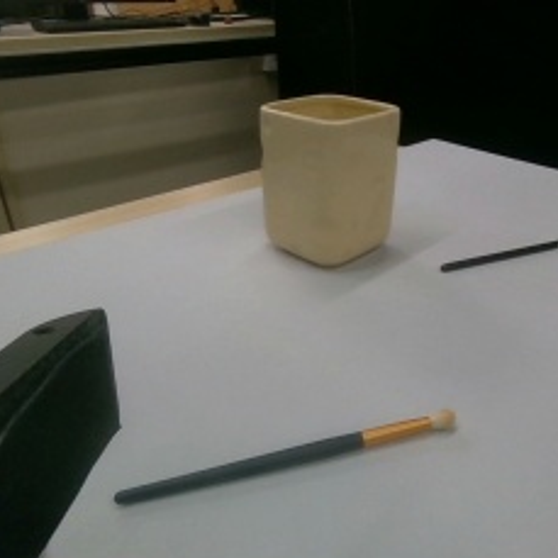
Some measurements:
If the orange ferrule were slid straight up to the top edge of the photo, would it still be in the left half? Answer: no
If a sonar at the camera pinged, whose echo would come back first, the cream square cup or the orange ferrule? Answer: the orange ferrule
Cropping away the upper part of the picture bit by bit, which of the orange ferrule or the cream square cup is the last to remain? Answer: the orange ferrule
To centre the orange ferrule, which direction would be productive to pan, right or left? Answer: right
